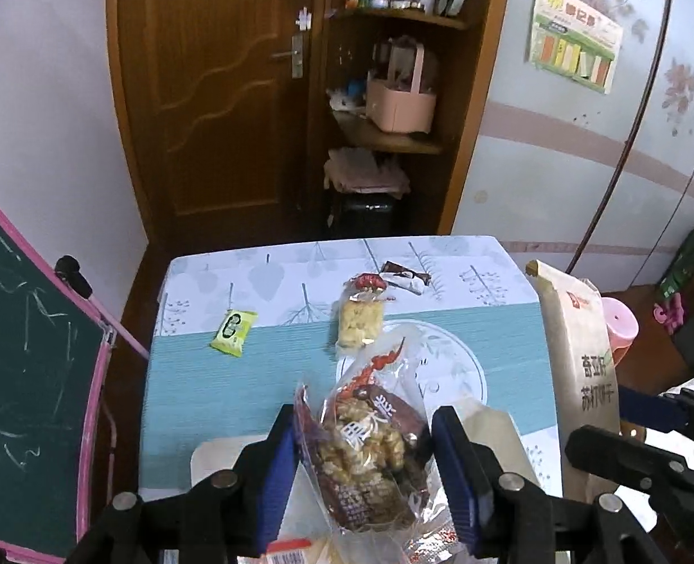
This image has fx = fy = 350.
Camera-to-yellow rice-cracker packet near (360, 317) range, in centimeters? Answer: approximately 46.1 centimetres
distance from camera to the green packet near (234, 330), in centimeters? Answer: approximately 44.7 centimetres
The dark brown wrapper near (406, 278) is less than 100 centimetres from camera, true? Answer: yes
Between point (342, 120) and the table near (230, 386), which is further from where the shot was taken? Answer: point (342, 120)
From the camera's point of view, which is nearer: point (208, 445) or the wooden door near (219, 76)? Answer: point (208, 445)
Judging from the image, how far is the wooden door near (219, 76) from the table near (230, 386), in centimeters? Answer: approximately 129.6 centimetres
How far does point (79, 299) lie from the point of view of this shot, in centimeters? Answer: approximately 53.7 centimetres
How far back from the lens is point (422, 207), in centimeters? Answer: approximately 119.0 centimetres
